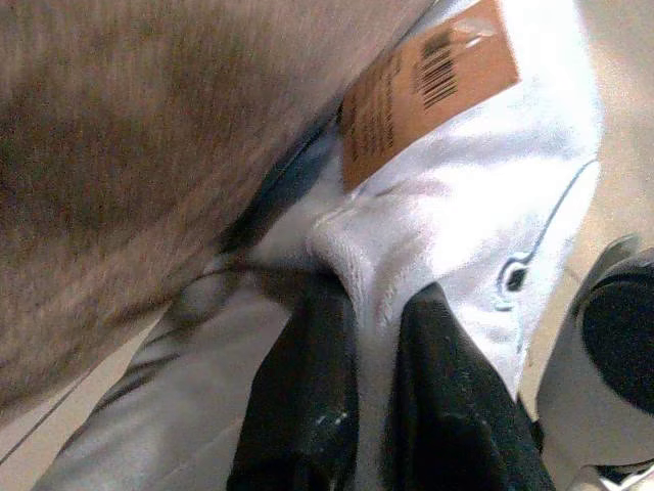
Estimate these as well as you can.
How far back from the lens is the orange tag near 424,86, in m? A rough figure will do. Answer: About 0.12 m.
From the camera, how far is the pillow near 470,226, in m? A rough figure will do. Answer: About 0.10 m.
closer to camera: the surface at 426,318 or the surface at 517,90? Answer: The surface at 426,318.
